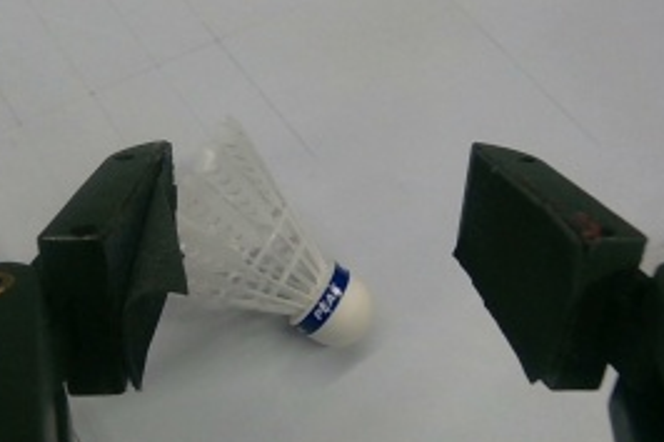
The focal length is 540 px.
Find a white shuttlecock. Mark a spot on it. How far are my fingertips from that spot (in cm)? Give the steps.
Where the fingertips would meet: at (316, 194), depth ≈ 10.8 cm
White shuttlecock: at (260, 270), depth ≈ 16.4 cm
Ahead = object depth - fingertip depth = 16.4 - 10.8 = 5.6 cm
Right of the fingertips ≈ -1.4 cm
Down from the fingertips ≈ 2.1 cm
Straight-line distance = √(ahead² + right² + down²) = √(5.6² + (-1.4)² + 2.1²) = 6.1 cm
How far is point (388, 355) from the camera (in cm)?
19.4
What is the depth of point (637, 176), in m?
0.246
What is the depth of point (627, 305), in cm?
7.9
